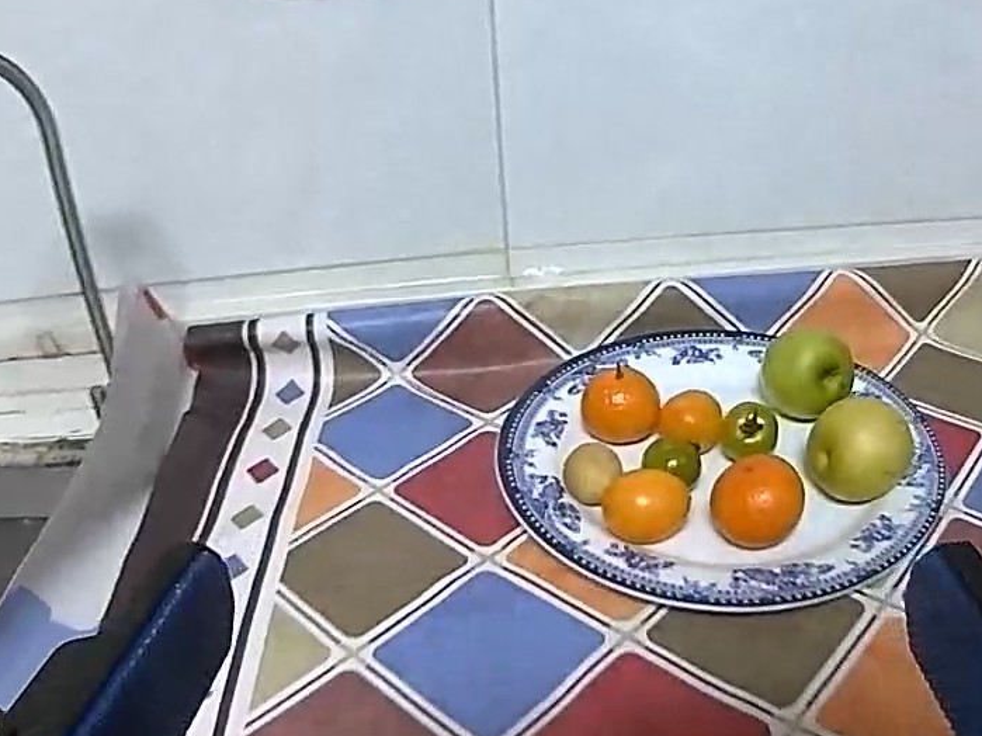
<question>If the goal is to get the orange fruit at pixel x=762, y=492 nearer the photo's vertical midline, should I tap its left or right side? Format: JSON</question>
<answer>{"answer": "right"}</answer>
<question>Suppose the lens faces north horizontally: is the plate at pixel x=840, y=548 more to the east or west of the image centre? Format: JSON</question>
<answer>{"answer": "east"}</answer>
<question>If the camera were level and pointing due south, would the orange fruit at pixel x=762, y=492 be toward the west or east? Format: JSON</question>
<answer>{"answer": "west"}</answer>
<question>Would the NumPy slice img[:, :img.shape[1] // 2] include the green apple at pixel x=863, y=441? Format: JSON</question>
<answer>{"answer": "no"}</answer>
